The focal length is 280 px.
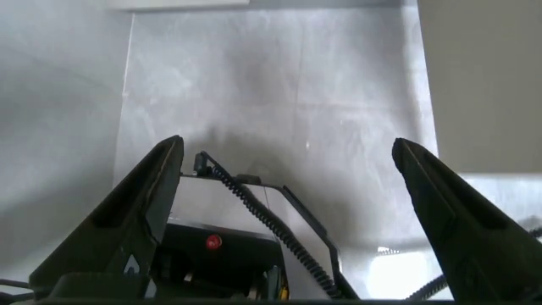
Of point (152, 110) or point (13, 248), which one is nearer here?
point (13, 248)

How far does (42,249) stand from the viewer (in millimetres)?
691

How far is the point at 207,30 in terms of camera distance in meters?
0.811

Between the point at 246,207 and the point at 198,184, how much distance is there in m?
0.106

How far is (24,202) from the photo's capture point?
0.638 metres

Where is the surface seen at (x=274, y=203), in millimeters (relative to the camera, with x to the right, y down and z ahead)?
(9, 94, 504)

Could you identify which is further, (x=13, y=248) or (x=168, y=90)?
(x=168, y=90)

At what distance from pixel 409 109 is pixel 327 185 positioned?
0.911 feet

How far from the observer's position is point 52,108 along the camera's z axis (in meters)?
0.679

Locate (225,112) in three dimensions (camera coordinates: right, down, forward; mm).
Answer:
(-127, -114, 796)

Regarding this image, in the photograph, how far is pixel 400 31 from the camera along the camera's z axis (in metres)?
0.686

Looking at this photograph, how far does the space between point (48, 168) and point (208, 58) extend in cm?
50.5

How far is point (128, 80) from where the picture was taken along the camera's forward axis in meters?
0.865

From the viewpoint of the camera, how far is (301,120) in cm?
74.6

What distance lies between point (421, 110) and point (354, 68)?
0.644 feet

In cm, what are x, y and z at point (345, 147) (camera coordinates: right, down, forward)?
(19.4, -1.0, 71.5)

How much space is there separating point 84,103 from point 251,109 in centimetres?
46.1

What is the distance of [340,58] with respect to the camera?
28.48 inches

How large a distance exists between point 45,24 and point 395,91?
2.751 ft

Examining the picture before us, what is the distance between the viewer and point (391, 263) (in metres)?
0.677
